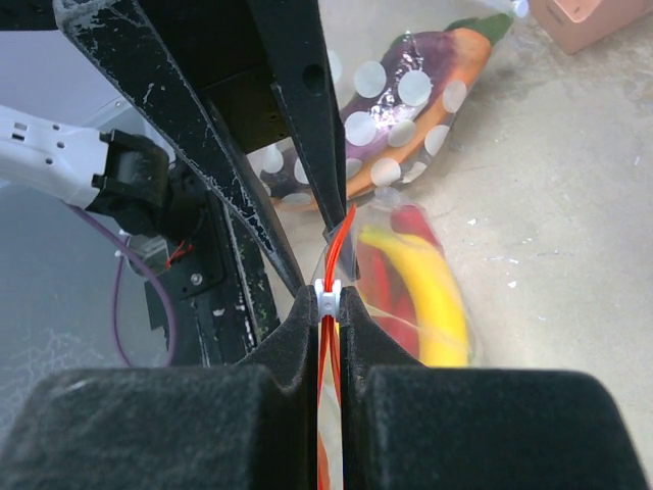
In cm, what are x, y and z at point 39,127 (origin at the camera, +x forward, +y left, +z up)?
(33.7, 25.1, 10.5)

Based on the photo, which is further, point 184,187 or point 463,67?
point 184,187

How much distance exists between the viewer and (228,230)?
501mm

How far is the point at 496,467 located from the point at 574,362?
0.36 metres

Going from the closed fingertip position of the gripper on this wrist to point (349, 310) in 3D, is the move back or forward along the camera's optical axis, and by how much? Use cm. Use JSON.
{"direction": "back", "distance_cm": 3.6}

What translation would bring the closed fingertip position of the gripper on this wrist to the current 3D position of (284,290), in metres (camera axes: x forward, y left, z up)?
(0.300, 0.054, -0.029)

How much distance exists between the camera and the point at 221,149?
13.4cm

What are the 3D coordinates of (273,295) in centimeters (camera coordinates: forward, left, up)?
(45.4, 6.7, -5.1)

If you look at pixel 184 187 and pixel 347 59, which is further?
pixel 184 187

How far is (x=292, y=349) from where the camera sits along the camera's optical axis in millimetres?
86

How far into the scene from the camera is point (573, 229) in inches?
14.20

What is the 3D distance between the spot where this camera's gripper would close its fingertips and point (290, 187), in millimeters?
239

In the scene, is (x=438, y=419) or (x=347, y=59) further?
(x=347, y=59)

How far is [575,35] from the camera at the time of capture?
386mm

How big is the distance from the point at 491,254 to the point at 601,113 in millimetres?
174

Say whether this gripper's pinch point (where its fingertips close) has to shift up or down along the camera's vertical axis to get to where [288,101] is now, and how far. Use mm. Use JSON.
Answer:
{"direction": "up", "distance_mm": 64}

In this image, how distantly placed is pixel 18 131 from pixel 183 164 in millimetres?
215

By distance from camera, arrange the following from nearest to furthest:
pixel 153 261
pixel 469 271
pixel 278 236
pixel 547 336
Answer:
pixel 278 236 → pixel 547 336 → pixel 469 271 → pixel 153 261

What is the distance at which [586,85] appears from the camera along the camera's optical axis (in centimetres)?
39.5

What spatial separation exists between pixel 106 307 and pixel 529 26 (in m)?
0.61

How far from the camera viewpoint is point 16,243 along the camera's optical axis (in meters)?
0.63

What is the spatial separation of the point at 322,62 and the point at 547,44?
40.8 cm

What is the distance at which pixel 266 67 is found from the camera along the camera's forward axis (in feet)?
0.46

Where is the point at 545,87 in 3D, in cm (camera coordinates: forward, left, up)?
(40.9, -21.9, 16.8)

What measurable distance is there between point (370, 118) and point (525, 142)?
0.543 ft

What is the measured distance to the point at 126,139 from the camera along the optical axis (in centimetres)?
38.7

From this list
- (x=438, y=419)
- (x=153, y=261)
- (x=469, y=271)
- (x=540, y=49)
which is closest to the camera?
(x=438, y=419)
